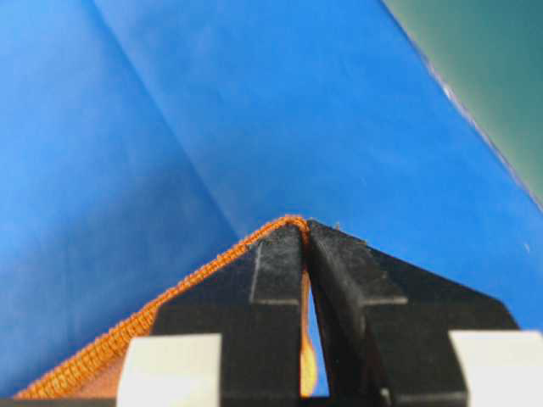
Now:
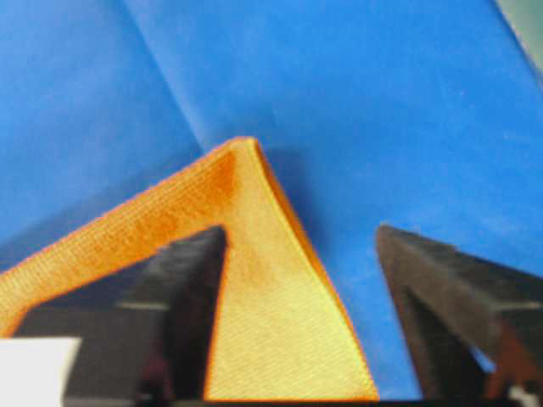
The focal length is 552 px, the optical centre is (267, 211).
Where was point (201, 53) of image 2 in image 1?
[117, 31]
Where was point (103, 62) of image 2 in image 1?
[44, 43]
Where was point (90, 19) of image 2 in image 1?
[33, 14]
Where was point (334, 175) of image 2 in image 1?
[223, 109]
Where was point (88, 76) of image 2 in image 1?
[34, 54]
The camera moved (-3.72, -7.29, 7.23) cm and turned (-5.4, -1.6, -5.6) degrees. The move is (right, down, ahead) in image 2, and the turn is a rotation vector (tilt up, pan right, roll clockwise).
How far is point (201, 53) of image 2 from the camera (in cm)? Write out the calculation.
Same point in image 1: (117, 31)
Lens distortion: small
Corrected for the turn = (117, 31) rotated by (5.4, 1.6, 5.6) degrees = (150, -41)
Shift in y = -41 - 53 = -94 px
Pixels from centre = -41 - 211 = -252 px
Depth = (focal length * move down - pixels from centre * move ahead) / shift = (552 * (-7.29) - (-252) * 7.23) / (-94) = (-4024.08 - (-1821.96)) / (-94) = -2202.12 / (-94) = 23.4 cm
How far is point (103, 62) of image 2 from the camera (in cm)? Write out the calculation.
Same point in image 1: (44, 43)
Lens distortion: small
Corrected for the turn = (44, 43) rotated by (5.4, 1.6, 5.6) degrees = (74, -35)
Shift in y = -35 - 62 = -97 px
Pixels from centre = -35 - 211 = -246 px
Depth = (focal length * move down - pixels from centre * move ahead) / shift = (552 * (-7.29) - (-246) * 7.23) / (-97) = (-4024.08 - (-1778.58)) / (-97) = -2245.5 / (-97) = 23.1 cm
